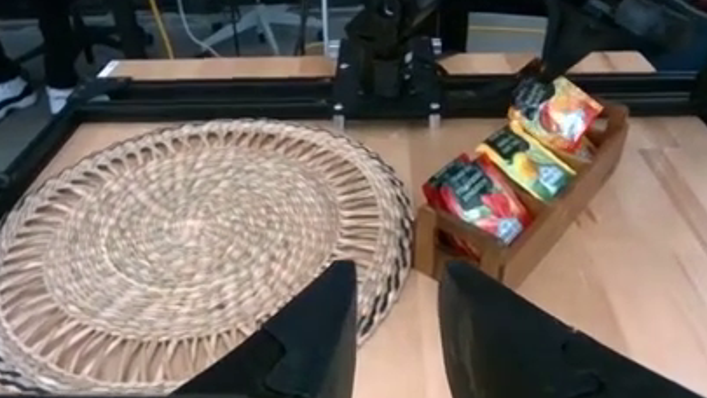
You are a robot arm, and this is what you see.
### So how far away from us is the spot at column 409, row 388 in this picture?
The camera is 14.6 in from the spot at column 409, row 388.

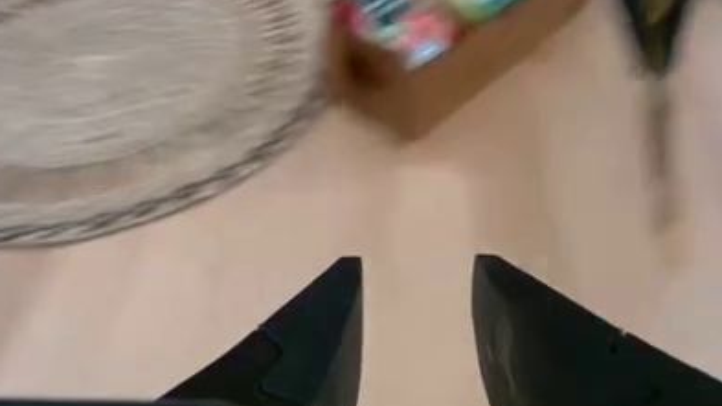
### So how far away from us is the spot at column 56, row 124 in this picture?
The camera is 16.3 in from the spot at column 56, row 124.

